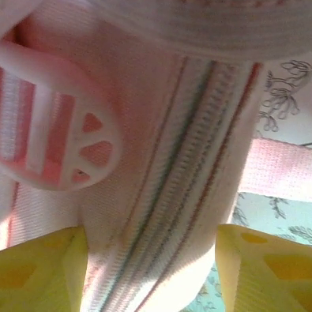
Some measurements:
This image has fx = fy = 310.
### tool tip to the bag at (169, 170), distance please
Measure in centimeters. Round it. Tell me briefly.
It measures 3 cm.

